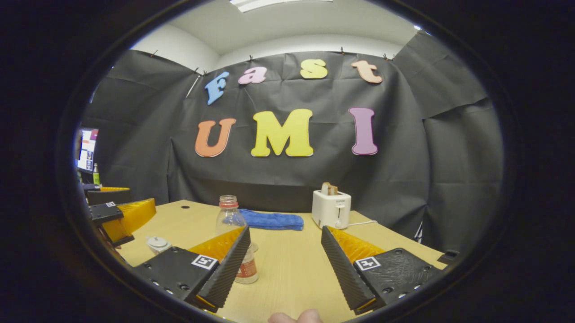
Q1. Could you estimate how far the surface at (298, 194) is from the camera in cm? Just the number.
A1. 74.1

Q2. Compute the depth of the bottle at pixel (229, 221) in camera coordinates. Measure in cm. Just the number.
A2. 20.0

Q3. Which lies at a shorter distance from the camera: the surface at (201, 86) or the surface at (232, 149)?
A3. surface at (232, 149)

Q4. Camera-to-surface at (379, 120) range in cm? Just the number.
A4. 63.2

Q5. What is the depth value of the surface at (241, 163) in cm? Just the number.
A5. 81.5

